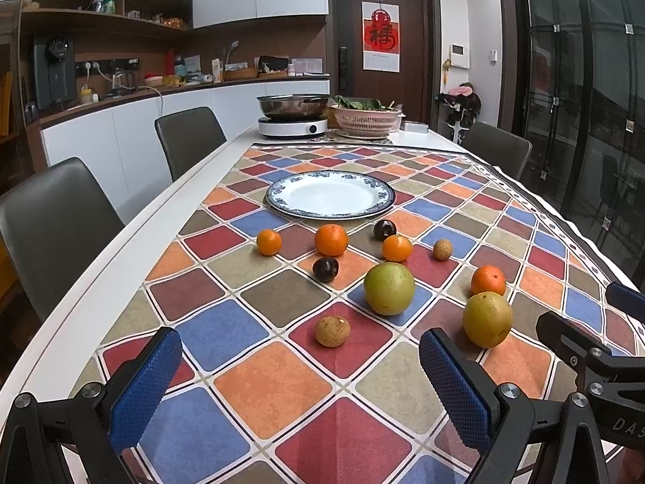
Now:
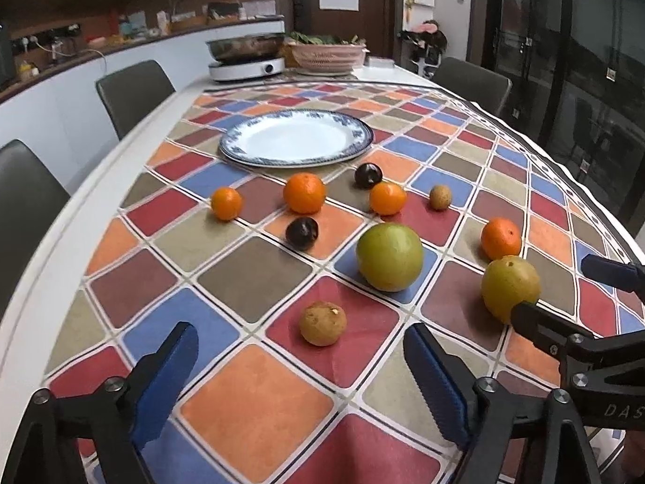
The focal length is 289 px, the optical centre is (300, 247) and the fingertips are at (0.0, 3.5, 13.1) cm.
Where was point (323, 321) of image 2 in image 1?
[331, 327]
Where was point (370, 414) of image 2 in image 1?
[359, 400]
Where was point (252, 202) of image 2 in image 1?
[289, 243]
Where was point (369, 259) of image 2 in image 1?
[371, 289]
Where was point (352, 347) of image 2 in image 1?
[352, 352]
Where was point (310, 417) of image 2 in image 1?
[312, 396]
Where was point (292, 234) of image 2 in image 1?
[317, 269]
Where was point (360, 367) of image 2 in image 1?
[356, 366]
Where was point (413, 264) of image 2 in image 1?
[404, 294]
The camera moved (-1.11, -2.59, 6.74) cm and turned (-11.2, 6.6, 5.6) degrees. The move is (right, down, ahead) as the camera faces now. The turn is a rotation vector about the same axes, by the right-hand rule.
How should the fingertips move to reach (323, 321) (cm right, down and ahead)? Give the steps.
Match in image 1: (331, 327)
Lens distortion: small
Corrected for the turn = (331, 327) rotated by (11.2, -6.6, -5.6) degrees = (302, 267)
Disparity in y = 267 − 321 = -54 px
Pixels from centre = 267 − 247 = 20 px
Depth = (focal length × move down − pixels from centre × move ahead) ÷ disparity = (289 × (-2.59) − 20 × 6.74) ÷ (-54) = (-748.51 − 134.8) ÷ (-54) = -883.31 ÷ (-54) = 16.4 cm
Right of the camera = (x − centre x) × depth ÷ focal length = (323 − 300) × 16.4 ÷ 289 = 1.3 cm
Down from the camera = (y − centre y) × depth ÷ focal length = (321 − 247) × 16.4 ÷ 289 = 4.2 cm
Offset = (right, down, depth) − fingertips = (1.3, 4.2, 16.4) − (0.0, 3.5, 13.1) = (1.3, 0.7, 3.3) cm
Would the fingertips close on that exact spot? no
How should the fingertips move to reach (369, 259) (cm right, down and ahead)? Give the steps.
Match in image 1: (371, 289)
Lens distortion: small
Corrected for the turn = (371, 289) rotated by (11.2, -6.6, -5.6) degrees = (337, 227)
Disparity in x = 337 − 369 = -32 px
Pixels from centre = 337 − 300 = 37 px
Depth = (focal length × move right − pixels from centre × move ahead) ÷ disparity = (289 × (-1.11) − 37 × 6.74) ÷ (-32) = (-320.79 − 249.38) ÷ (-32) = -570.17 ÷ (-32) = 17.8 cm
Right of the camera = (x − centre x) × depth ÷ focal length = (369 − 300) × 17.8 ÷ 289 = 4.2 cm
Down from the camera = (y − centre y) × depth ÷ focal length = (259 − 247) × 17.8 ÷ 289 = 0.7 cm
Offset = (right, down, depth) − fingertips = (4.2, 0.7, 17.8) − (0.0, 3.5, 13.1) = (4.2, -2.8, 4.7) cm
Would the fingertips close on that exact spot? no
